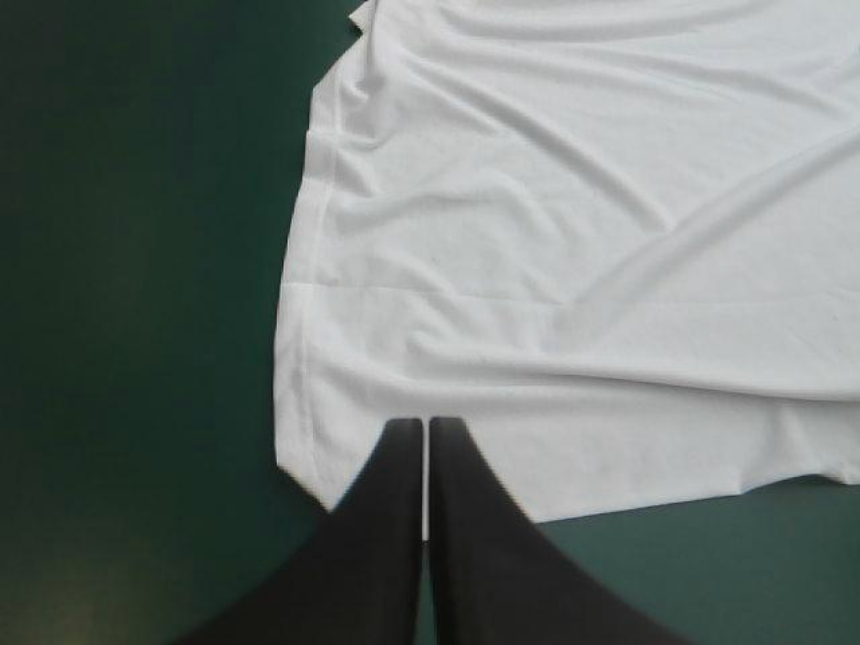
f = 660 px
> Is 80 cm more than the distance from the fingertips to the white fabric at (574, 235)?
[a] No
[b] Yes
[b] Yes
